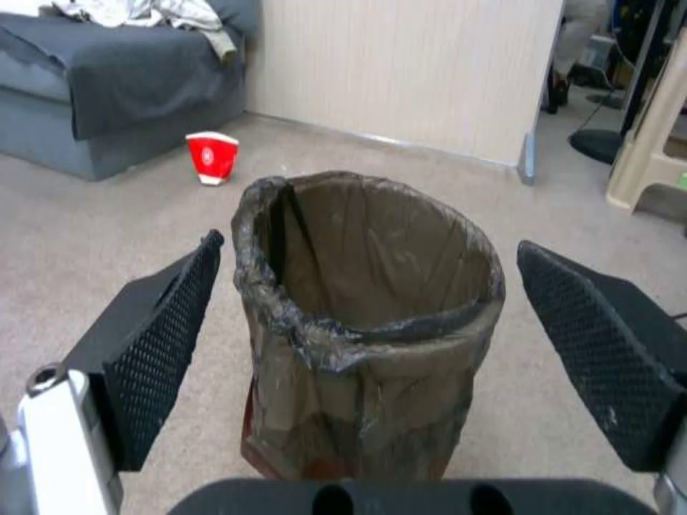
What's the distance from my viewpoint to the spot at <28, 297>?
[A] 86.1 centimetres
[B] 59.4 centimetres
[B]

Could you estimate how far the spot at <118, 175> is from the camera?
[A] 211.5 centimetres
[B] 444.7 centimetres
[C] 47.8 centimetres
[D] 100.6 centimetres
[D]

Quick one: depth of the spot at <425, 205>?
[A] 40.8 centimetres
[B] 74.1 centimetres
[A]

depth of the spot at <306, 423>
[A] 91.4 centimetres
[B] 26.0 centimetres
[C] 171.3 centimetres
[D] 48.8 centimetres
[B]

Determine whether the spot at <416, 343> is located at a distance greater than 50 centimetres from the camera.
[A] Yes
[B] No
[B]

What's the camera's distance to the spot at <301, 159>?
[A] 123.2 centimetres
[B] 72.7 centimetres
[A]

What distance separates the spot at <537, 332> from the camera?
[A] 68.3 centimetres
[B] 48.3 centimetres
[A]

